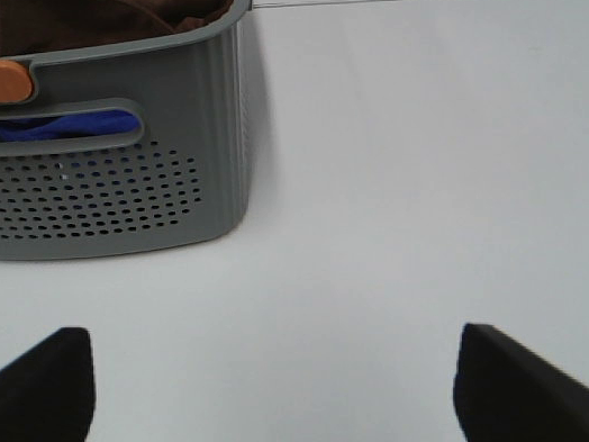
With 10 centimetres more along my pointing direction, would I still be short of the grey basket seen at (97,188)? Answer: yep
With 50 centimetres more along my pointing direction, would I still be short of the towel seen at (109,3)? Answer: nope
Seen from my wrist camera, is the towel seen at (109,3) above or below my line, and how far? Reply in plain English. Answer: Around 7.5 centimetres up, I think.
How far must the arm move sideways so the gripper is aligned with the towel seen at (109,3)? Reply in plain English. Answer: 13.2 centimetres left, more or less.
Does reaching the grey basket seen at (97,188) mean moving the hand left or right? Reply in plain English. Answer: Left, judging by the image.
